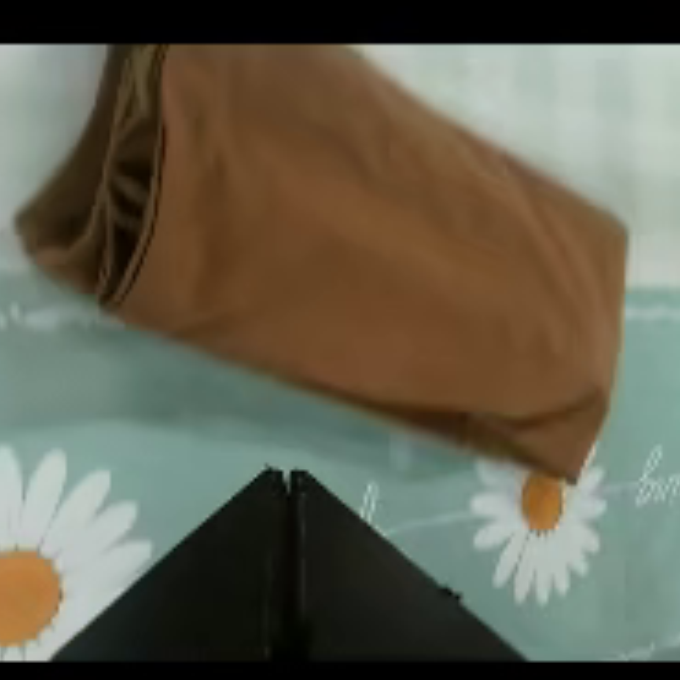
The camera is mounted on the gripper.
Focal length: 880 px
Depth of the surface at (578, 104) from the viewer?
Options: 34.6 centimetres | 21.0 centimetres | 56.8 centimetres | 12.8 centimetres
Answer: 56.8 centimetres
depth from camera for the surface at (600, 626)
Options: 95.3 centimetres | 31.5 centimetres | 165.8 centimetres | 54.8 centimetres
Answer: 54.8 centimetres
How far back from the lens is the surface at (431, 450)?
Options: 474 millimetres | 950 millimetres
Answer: 474 millimetres
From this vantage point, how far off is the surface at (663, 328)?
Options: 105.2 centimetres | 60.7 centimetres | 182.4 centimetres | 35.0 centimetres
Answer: 60.7 centimetres
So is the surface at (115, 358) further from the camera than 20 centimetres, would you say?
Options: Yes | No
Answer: Yes
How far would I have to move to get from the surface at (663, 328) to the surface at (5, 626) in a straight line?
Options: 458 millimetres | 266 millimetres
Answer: 458 millimetres
